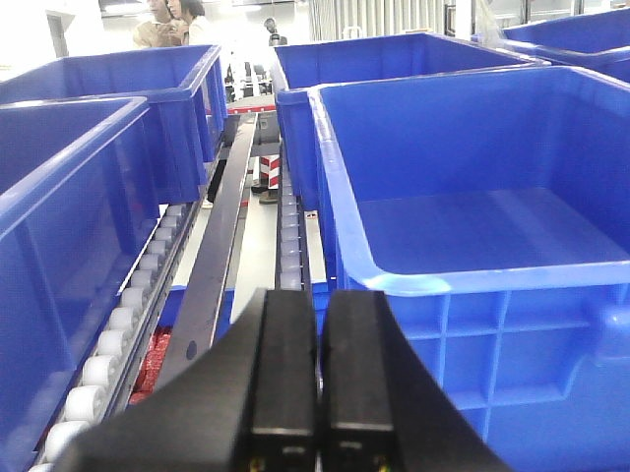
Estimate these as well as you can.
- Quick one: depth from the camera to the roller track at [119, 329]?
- 467 millimetres
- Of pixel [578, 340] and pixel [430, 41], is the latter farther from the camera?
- Yes
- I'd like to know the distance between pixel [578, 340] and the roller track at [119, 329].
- 390 millimetres
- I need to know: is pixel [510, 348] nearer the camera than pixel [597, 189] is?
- Yes
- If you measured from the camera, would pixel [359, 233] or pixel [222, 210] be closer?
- Pixel [359, 233]
